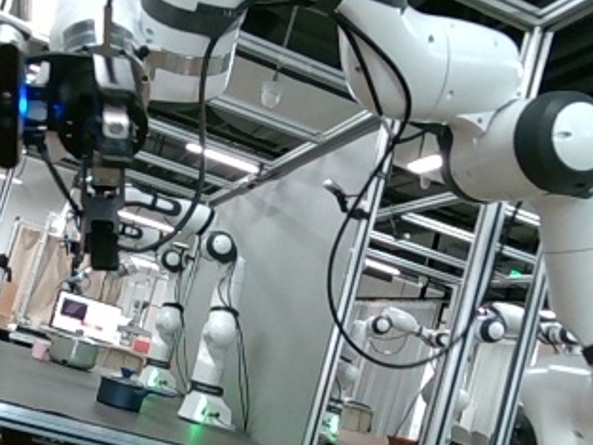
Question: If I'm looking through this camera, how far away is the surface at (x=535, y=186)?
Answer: 817 mm.

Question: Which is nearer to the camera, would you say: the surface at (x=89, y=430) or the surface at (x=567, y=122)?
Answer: The surface at (x=567, y=122).

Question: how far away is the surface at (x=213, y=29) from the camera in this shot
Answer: 783 mm.

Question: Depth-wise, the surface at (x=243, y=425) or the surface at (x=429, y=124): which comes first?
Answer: The surface at (x=429, y=124).

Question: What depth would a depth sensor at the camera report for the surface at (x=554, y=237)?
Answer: 865 mm.

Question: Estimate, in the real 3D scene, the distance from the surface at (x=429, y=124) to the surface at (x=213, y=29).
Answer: 272 mm.

